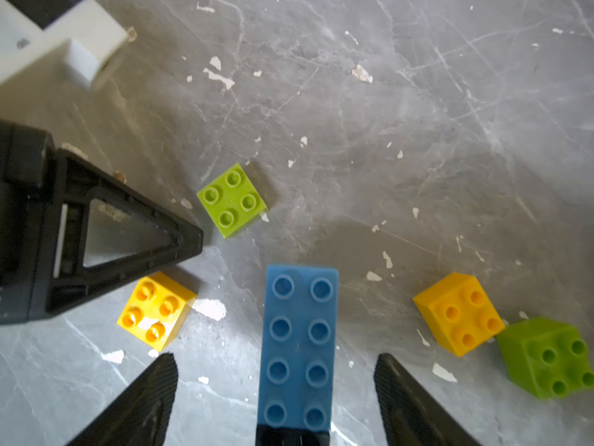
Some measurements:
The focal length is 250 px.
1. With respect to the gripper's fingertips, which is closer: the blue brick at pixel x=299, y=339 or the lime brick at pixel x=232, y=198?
blue brick
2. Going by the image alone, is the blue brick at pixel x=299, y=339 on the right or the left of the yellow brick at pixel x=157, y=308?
right
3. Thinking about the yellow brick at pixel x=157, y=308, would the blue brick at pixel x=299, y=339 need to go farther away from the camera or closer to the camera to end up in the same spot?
farther
